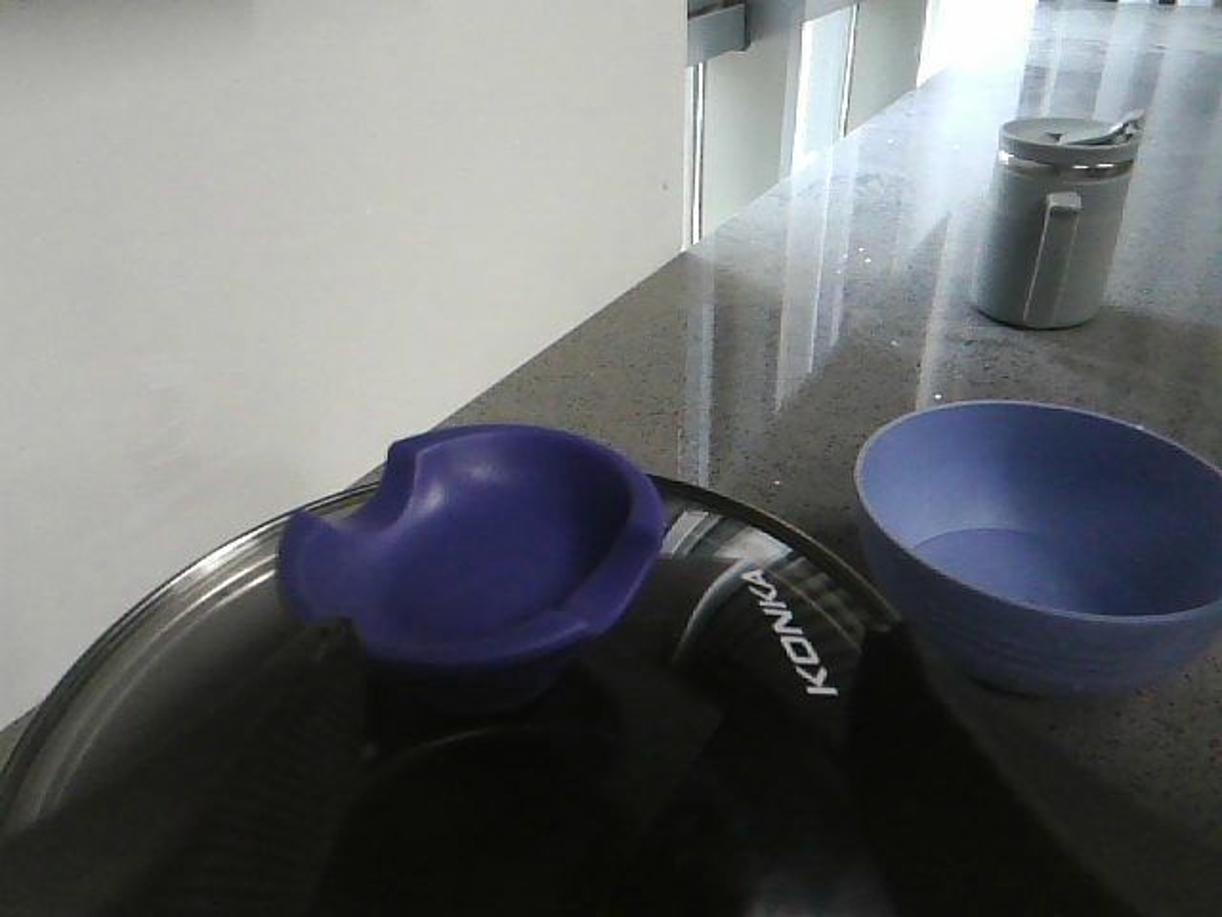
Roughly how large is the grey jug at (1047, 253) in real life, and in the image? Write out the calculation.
Actual span ≈ 14.1 cm
Endpoints: (1034, 327), (1073, 118)
Span in pixels = √((1073 − 1034)² + (327 − 118)²) = 213 px
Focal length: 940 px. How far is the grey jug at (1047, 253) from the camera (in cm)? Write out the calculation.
Distance from the camera = focal length × actual span ÷ span in pixels = 940 × 14.1 ÷ 213 = 62.2 cm
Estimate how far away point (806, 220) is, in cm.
84.7
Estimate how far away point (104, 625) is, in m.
0.397
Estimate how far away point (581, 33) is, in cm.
58.6
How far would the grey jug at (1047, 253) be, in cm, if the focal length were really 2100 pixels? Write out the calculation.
Distance from the camera = focal length × actual span ÷ span in pixels = 2100 × 14.1 ÷ 213 = 139.0 cm
